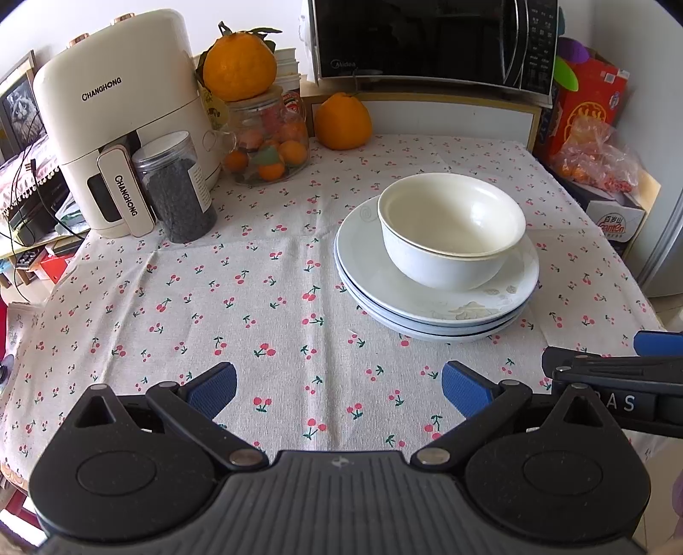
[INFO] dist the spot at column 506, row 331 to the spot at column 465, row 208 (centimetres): 11.2
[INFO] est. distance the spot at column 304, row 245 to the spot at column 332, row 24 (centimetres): 37.2
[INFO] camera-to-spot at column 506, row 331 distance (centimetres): 24.2
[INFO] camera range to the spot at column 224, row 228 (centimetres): 36.2
